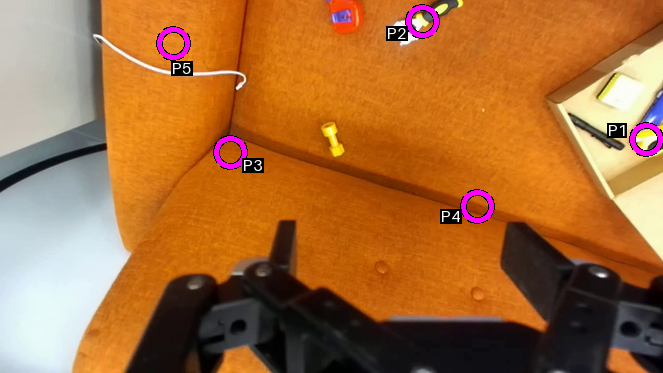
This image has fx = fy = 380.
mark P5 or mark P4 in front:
mark P5
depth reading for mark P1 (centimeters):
74.2
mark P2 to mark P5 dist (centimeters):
44.5
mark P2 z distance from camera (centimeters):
70.6
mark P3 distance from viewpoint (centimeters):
80.2
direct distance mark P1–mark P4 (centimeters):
33.7
